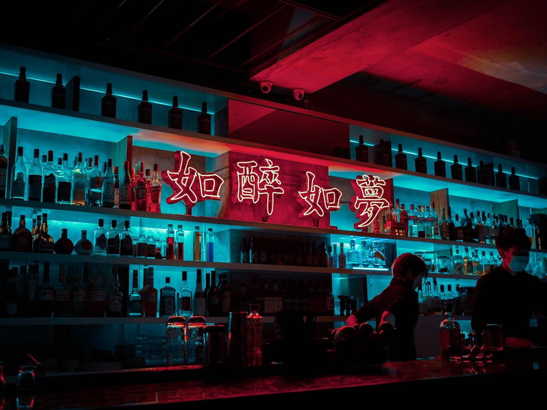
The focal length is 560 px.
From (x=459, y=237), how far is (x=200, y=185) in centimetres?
258

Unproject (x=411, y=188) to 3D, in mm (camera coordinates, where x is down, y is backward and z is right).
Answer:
(-160, -5320, 1303)

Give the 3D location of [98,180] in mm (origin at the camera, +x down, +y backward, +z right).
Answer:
(-146, -3432, -1067)

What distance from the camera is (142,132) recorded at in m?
3.60

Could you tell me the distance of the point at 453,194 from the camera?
5.62 metres

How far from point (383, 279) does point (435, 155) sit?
143cm

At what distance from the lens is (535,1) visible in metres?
3.85

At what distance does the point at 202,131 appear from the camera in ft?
12.7

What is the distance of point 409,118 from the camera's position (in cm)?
550

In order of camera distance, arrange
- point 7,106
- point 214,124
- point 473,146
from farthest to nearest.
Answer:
point 473,146 → point 214,124 → point 7,106

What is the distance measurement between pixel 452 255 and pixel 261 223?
218 centimetres

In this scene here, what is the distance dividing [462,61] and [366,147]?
1.09m

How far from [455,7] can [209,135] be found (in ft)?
5.68

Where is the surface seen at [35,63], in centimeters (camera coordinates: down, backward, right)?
(-83, -332, -140)

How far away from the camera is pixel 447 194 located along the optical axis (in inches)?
206

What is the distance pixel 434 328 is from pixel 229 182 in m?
2.17

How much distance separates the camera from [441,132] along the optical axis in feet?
18.8

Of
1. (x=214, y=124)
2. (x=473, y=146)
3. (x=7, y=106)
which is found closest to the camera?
(x=7, y=106)

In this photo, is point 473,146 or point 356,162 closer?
point 356,162

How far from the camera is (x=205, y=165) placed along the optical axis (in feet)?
13.8

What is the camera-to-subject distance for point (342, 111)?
5.00 metres

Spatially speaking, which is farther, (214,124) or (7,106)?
(214,124)

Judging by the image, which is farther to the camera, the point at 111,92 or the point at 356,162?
the point at 356,162
